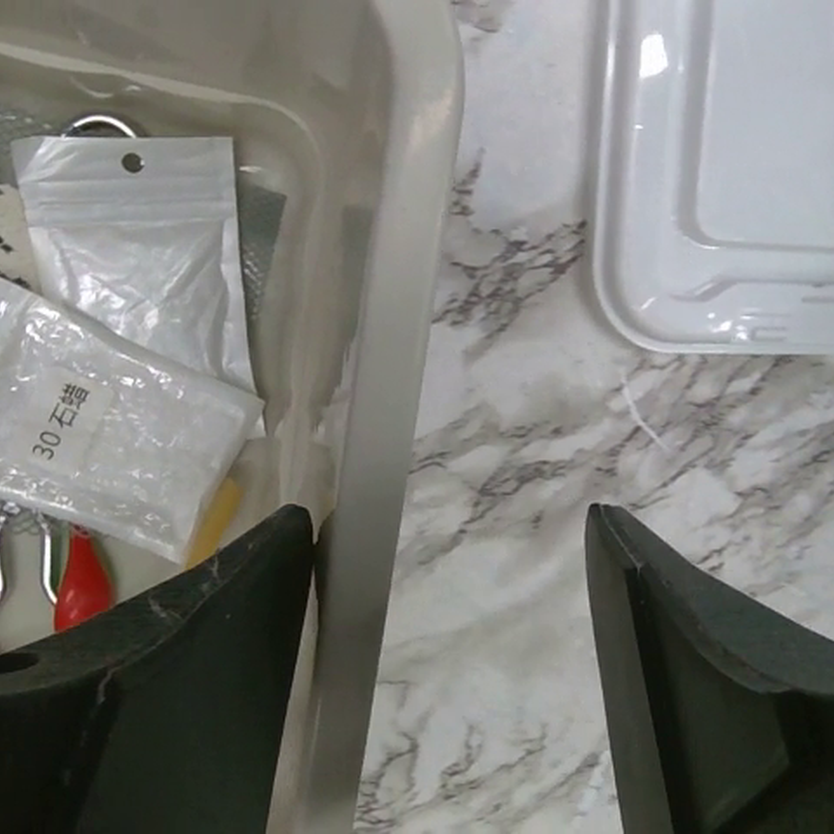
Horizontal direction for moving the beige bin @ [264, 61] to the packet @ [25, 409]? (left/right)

left

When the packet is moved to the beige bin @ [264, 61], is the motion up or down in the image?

up

